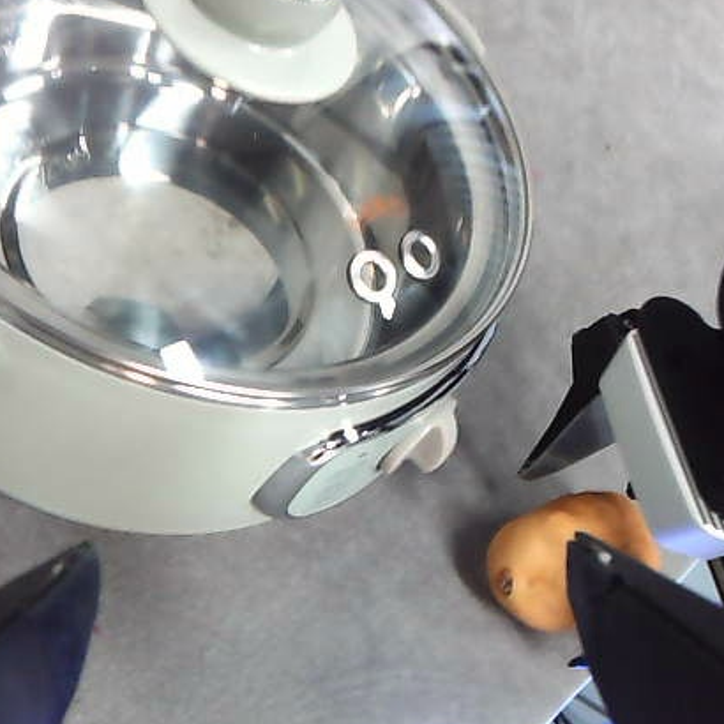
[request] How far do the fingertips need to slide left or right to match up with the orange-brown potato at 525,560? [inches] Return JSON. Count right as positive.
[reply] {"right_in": 3.5}
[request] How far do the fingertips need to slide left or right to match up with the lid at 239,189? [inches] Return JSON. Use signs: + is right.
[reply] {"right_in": -1.9}
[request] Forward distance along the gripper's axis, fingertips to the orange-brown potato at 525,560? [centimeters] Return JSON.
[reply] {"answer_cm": 20.5}
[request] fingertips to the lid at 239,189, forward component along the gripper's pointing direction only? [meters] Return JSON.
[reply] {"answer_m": 0.300}
